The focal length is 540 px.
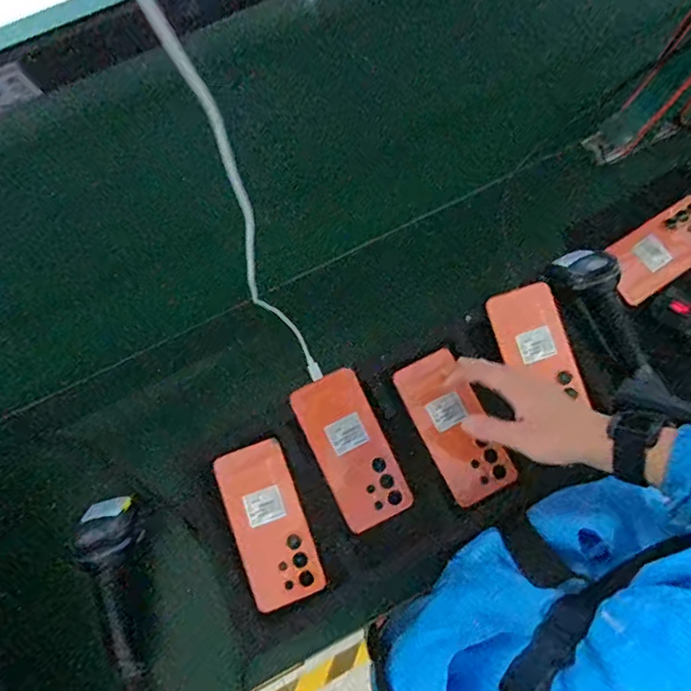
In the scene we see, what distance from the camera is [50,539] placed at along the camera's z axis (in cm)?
51.5

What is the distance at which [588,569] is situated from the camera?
394 millimetres

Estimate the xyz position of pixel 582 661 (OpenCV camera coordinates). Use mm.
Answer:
(141, 188, 319)

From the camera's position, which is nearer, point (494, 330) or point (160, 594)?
point (160, 594)

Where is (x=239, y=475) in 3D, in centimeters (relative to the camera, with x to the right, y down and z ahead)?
(-11.6, 14.2, 58.6)

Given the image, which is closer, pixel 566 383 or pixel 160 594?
pixel 160 594

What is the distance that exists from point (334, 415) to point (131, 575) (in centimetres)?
26.1

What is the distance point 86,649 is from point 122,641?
33 millimetres

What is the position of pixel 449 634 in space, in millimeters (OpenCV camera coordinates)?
(87, 242, 450)

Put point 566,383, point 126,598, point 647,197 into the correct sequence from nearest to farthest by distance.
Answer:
point 126,598
point 566,383
point 647,197

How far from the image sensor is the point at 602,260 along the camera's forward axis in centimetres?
61.0

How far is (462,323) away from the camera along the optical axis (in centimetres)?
62.9

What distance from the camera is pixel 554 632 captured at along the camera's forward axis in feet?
1.253

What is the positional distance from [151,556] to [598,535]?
1.393ft

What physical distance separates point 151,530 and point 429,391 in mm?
335

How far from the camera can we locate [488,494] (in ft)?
1.912

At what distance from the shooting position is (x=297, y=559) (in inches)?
22.40

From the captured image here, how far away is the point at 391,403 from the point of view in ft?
2.005

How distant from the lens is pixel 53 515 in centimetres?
52.2

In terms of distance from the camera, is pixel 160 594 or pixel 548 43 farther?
pixel 548 43

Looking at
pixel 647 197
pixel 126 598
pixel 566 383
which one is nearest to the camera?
pixel 126 598

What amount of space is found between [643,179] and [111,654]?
2.726 ft

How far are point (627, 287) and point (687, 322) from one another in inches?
3.07
